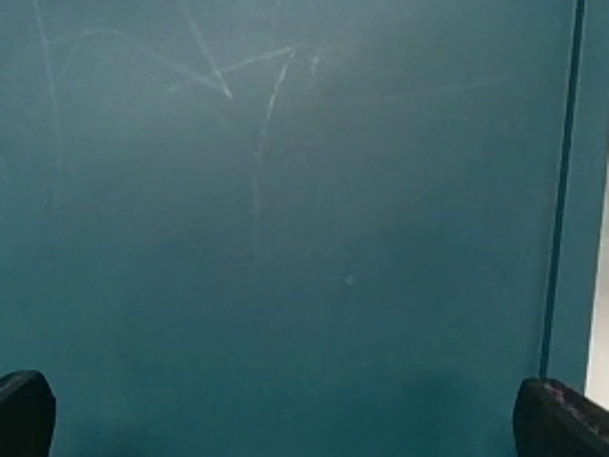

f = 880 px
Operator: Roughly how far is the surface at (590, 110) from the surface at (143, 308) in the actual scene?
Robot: 9.4cm
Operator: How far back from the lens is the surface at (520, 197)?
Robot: 16.9cm
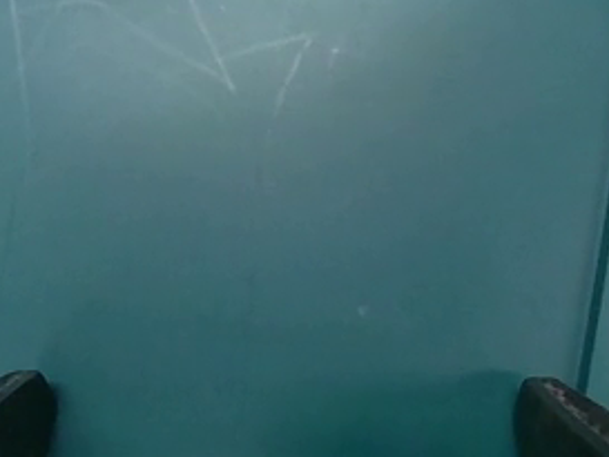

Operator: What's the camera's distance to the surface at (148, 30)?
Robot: 14.8cm
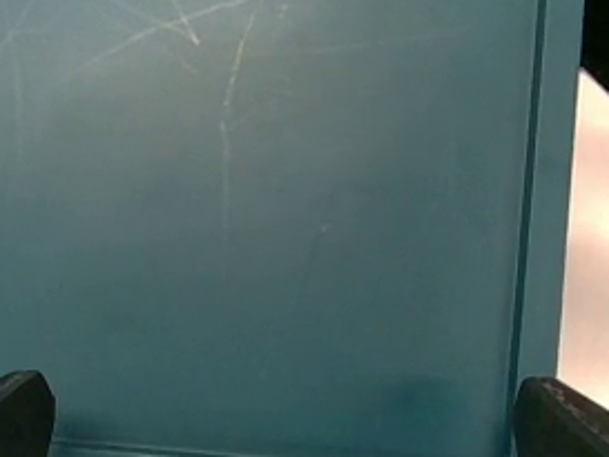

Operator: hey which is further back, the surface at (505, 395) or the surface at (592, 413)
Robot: the surface at (505, 395)
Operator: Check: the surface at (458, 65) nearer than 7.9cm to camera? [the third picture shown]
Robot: no
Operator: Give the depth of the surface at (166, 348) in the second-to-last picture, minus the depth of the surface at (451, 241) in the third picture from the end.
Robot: -2.3cm
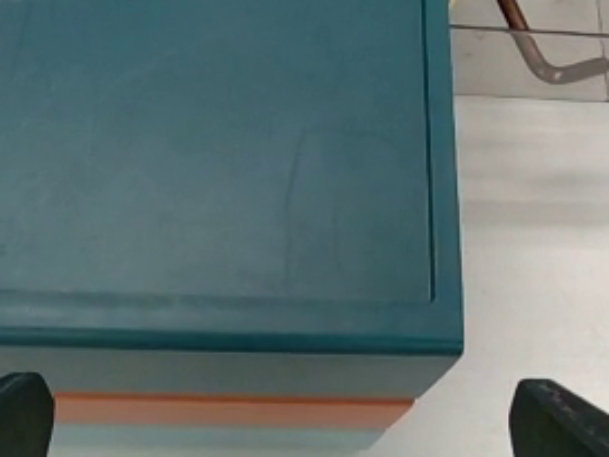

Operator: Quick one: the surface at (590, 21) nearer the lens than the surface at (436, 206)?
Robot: no
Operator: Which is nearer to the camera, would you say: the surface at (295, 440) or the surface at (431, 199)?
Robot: the surface at (431, 199)
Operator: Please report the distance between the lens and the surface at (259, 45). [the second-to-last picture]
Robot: 17.1cm
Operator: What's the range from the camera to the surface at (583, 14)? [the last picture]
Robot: 56.2cm
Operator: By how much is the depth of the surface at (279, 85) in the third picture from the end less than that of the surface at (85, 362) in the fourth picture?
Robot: 10.9cm
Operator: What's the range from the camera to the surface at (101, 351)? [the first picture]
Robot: 16.8cm
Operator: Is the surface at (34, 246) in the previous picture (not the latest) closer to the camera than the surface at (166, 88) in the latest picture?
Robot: yes
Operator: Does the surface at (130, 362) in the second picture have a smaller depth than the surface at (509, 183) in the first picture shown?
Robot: yes
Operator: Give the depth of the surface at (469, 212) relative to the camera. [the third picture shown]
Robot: 16.9cm
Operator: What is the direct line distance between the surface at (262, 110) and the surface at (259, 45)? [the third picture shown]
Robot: 1.3cm
